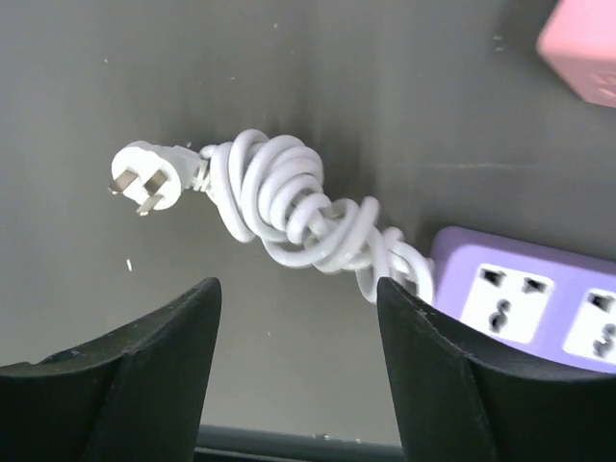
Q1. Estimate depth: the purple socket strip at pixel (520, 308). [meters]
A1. The purple socket strip at pixel (520, 308) is at a depth of 0.175 meters.

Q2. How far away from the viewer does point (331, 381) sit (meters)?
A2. The range from the camera to point (331, 381) is 0.244 meters.

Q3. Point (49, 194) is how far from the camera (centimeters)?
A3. From the lens, point (49, 194) is about 24.5 centimeters away.

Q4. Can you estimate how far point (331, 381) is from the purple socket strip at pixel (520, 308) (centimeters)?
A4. The straight-line distance between the purple socket strip at pixel (520, 308) and point (331, 381) is 12.5 centimeters.

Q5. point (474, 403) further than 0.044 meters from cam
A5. yep

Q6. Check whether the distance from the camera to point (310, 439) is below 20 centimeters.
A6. nope

